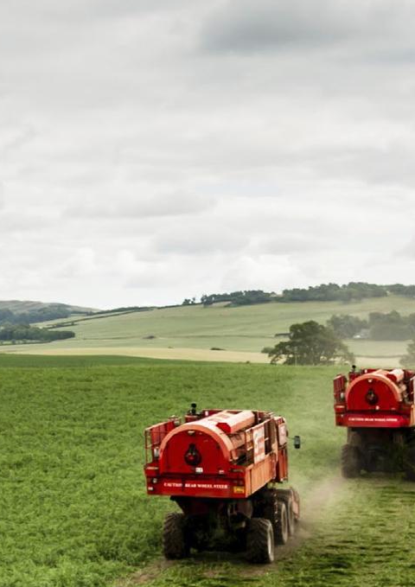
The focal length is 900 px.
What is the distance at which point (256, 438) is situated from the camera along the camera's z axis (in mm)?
18702

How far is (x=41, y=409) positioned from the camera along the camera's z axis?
3811 cm

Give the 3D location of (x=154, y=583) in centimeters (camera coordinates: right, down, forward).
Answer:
(-92, 520, 1740)

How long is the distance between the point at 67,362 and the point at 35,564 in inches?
2125

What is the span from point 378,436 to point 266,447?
22.6 feet

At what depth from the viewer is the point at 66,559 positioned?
18.5 m

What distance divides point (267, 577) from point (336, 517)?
466cm

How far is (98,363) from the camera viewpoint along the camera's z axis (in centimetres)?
7474

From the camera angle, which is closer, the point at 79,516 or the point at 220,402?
the point at 79,516

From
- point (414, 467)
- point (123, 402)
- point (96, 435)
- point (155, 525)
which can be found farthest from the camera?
point (123, 402)

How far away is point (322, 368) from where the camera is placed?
55352 mm

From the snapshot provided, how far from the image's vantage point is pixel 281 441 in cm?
2059

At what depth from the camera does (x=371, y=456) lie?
85.1ft

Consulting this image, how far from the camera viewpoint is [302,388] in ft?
145

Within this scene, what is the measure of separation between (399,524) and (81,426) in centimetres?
1560

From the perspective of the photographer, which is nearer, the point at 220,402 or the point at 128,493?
the point at 128,493

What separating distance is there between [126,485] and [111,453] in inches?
182

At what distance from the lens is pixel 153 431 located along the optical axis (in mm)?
19381

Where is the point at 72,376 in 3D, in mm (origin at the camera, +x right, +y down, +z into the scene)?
(-6931, 4199, 48371)

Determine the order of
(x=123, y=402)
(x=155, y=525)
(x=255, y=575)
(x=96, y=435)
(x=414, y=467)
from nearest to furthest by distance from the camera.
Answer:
(x=255, y=575) → (x=155, y=525) → (x=414, y=467) → (x=96, y=435) → (x=123, y=402)

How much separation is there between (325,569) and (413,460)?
309 inches

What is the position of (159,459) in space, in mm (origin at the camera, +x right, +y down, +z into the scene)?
(-904, 3205, 18377)

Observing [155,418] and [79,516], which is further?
[155,418]
